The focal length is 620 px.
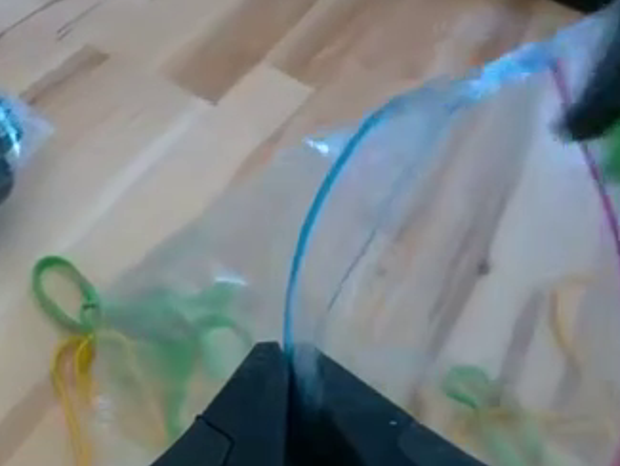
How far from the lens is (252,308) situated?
0.277m

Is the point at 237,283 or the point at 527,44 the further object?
the point at 527,44

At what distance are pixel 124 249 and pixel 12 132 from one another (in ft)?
0.232

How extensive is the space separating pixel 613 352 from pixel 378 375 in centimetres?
12.1

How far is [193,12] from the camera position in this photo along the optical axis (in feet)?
1.315

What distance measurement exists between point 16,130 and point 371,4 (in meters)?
0.287

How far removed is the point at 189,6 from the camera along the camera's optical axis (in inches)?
15.90

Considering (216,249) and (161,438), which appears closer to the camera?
(161,438)

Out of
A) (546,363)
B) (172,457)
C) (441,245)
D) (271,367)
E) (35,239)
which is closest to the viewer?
(172,457)

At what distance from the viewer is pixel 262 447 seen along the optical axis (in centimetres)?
6.7

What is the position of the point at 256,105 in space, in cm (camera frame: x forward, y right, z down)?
(36.1, -3.2, -7.3)

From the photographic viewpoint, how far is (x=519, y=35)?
474 millimetres

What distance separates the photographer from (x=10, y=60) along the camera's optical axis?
0.334m

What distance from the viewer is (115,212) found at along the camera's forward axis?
0.289 m

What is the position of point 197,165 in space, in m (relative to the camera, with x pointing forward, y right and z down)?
(0.321, -0.060, -0.035)

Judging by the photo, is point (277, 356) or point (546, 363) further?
point (546, 363)

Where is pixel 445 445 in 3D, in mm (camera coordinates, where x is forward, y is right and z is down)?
(70, 15, 24)

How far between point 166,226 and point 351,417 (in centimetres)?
23.0

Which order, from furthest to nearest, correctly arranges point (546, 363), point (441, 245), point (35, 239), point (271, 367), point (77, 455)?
point (441, 245) → point (546, 363) → point (35, 239) → point (77, 455) → point (271, 367)

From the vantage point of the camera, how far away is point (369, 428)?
0.073m

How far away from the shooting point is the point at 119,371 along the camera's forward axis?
24.1cm

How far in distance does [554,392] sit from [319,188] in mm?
147

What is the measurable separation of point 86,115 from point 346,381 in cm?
28.0
